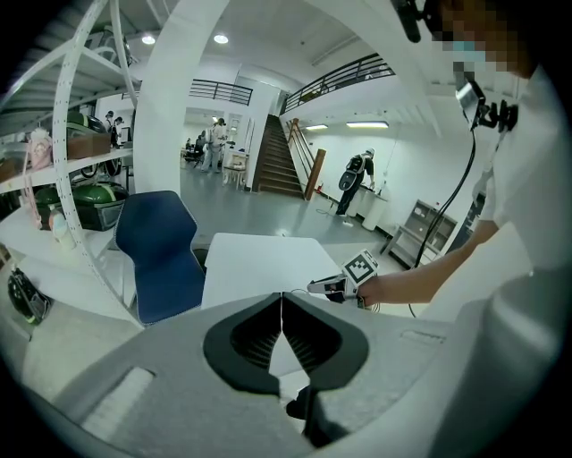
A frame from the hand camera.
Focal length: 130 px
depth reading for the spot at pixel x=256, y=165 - 2.54 meters
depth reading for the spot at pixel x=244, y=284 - 0.46 meters
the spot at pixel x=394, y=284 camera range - 0.24 meters
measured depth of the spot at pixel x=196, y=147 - 4.25 meters
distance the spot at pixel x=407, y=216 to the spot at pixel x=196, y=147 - 6.95 meters
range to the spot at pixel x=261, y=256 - 0.62 meters
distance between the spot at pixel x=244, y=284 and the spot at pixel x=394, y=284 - 0.46 meters
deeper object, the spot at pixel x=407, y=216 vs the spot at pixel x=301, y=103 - the spot at pixel x=301, y=103
